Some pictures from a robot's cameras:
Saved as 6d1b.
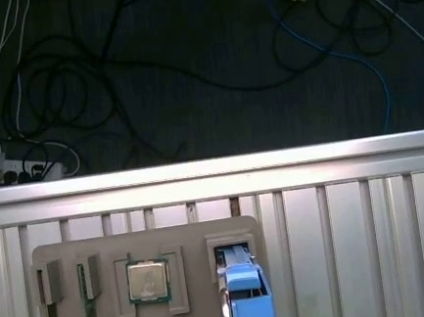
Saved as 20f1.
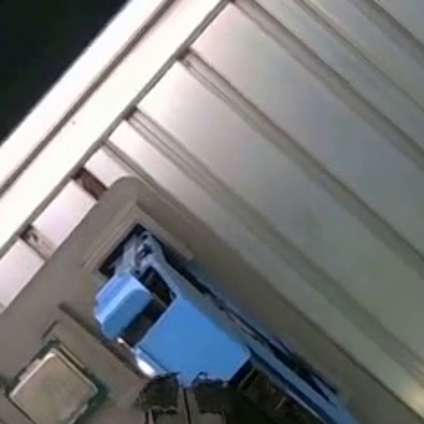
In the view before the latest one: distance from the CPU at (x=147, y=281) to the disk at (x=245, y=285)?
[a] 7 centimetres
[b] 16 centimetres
[b] 16 centimetres
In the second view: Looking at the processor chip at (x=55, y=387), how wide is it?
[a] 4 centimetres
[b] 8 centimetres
[a] 4 centimetres
